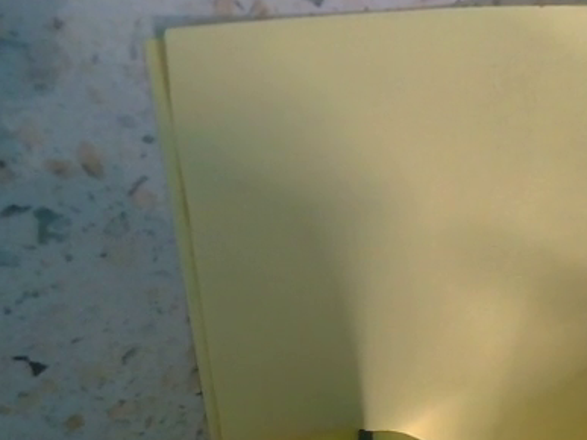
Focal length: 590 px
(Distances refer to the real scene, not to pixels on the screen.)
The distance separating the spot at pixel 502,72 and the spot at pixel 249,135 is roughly 0.04m.
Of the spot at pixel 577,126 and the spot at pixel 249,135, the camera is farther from the spot at pixel 577,126.
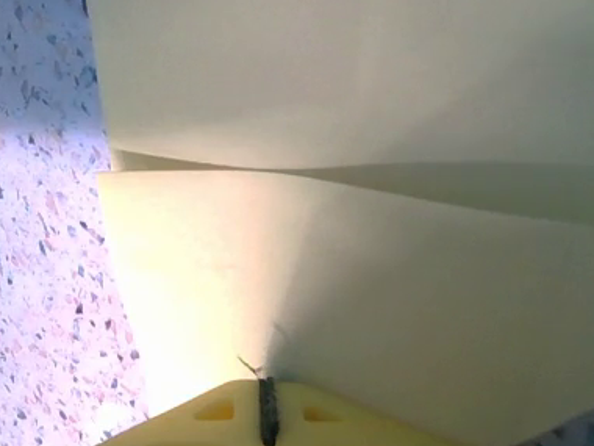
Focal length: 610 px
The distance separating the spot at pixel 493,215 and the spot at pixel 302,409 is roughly 0.03m.
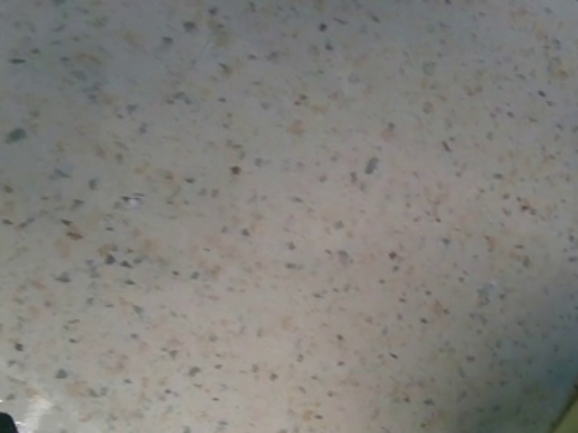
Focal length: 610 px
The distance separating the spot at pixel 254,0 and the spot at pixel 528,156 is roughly 0.10m.
